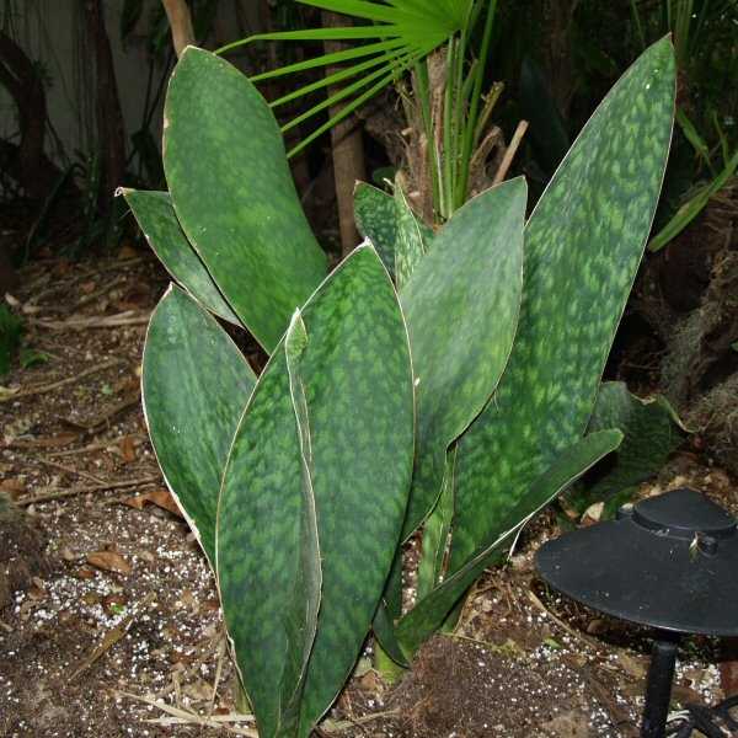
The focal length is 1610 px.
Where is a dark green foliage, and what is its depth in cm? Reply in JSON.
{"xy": [570, 298], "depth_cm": 150.8}
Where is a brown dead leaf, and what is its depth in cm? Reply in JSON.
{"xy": [154, 499], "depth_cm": 211.4}
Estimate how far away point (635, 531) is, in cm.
138.8
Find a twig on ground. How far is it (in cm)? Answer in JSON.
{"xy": [86, 490], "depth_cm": 216.9}
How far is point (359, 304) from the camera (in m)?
1.439
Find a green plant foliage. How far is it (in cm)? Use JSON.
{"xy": [361, 388], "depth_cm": 146.2}
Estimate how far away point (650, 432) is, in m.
1.755
